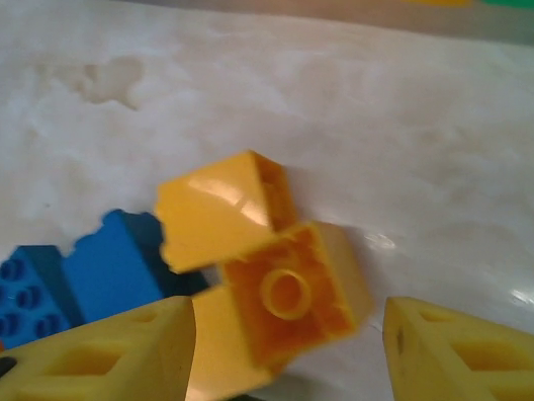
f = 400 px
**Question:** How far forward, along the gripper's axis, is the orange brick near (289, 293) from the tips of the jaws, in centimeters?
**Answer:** 1.8

